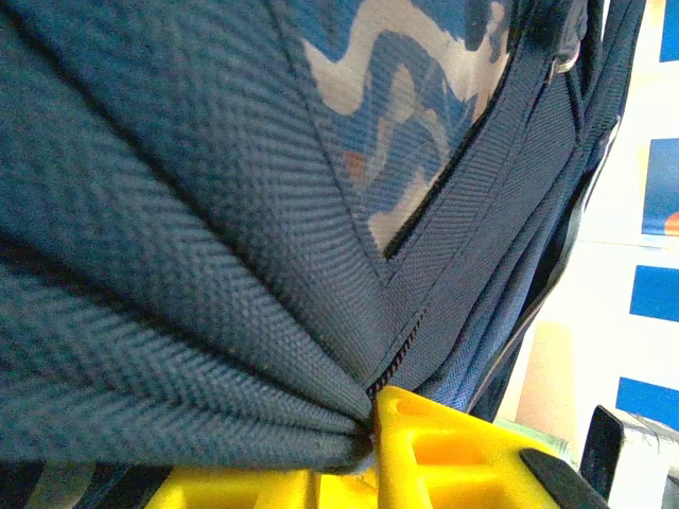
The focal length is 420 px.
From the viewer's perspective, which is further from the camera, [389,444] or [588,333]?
[588,333]

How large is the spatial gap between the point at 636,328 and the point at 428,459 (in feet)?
2.66

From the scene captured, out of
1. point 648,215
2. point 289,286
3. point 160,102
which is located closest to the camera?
point 160,102

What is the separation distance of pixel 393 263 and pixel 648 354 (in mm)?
786

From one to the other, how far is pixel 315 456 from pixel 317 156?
48mm

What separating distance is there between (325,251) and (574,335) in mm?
814

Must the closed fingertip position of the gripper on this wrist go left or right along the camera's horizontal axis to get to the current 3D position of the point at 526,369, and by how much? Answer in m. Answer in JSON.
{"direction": "right", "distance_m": 0.339}

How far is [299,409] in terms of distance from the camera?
0.07 metres

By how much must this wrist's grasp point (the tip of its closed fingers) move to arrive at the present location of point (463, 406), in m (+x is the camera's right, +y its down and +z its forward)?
(0.044, 0.023, 0.061)

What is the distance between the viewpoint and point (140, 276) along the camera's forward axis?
48 millimetres

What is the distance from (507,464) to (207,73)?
0.07 metres

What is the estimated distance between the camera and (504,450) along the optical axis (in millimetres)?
64

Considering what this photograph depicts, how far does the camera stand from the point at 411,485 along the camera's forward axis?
0.183 feet

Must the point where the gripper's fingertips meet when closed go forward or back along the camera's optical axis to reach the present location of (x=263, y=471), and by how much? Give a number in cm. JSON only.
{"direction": "back", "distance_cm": 3.4}

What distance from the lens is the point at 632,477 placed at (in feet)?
0.42

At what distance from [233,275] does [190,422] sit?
2.0 centimetres

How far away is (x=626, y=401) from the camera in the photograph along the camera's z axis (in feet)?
2.19

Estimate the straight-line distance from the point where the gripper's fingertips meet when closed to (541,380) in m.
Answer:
0.76

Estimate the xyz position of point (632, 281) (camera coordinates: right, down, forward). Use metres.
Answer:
(0.527, 0.053, 0.744)

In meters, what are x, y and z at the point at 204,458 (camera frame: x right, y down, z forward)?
(-0.018, 0.027, 0.054)

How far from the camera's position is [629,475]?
0.13 metres

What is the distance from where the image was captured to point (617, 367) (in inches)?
27.31

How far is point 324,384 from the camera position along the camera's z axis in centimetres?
7.3

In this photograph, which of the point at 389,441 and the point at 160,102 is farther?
the point at 389,441

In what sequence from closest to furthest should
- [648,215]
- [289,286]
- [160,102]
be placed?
[160,102] → [289,286] → [648,215]

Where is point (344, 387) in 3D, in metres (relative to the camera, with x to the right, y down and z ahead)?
(0.001, 0.025, 0.078)

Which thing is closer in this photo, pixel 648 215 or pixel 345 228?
pixel 345 228
